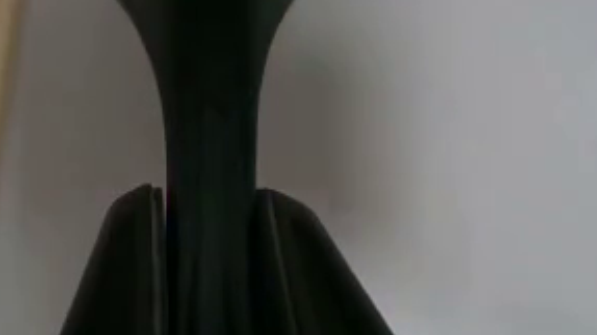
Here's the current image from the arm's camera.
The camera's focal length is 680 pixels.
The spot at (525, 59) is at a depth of 23 cm.
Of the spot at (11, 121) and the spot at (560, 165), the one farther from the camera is the spot at (560, 165).
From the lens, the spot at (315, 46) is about 22 cm away.
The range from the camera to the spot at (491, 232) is 23 cm.
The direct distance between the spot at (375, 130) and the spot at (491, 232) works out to 5 cm.
